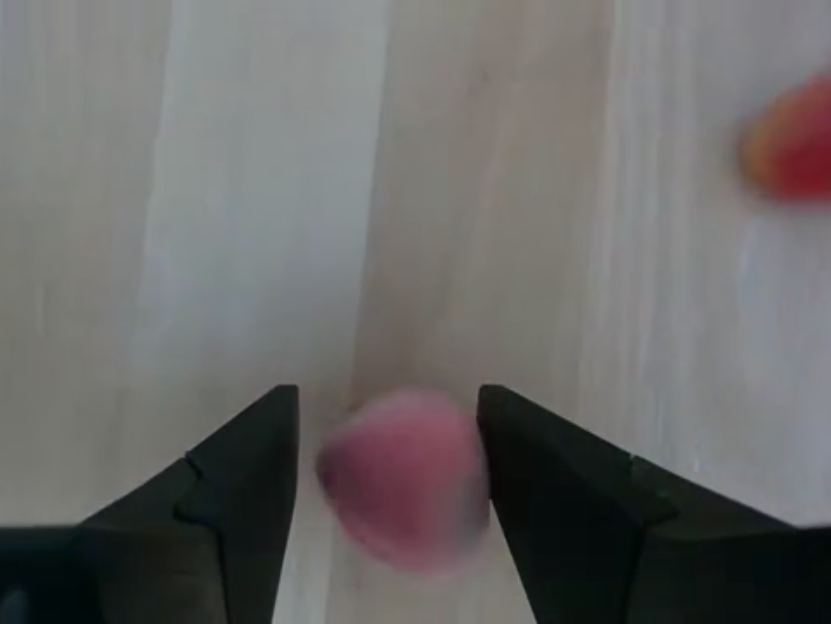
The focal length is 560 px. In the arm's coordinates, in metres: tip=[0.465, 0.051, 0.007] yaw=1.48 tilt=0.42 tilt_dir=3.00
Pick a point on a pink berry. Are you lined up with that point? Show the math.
Pink berry: at (402, 496)
Where the gripper would land: (394, 414)
Offset right in the image ≈ 0.000 m
Offset up in the image ≈ -0.013 m
Image right, in the arm's axes = (cos(yaw), sin(yaw)) = (cos(1.48), sin(1.48)) = (0.091, 0.996)
Image up, in the arm's axes = (-sin(yaw), cos(yaw)) = (-0.996, 0.091)
Move = offset right × image right + offset up × image up = 0.000 × (0.091, 0.996) + (-0.013) × (-0.996, 0.091) = (0.013, -0.001) m
New position = tip + move = (0.465, 0.051) + (0.013, -0.001) = (0.478, 0.050) m
Distance to move = √(0.013² + (-0.001)²) = 0.013 m
Lined up (within 0.02 m)? 0.013 < 0.02, so yes
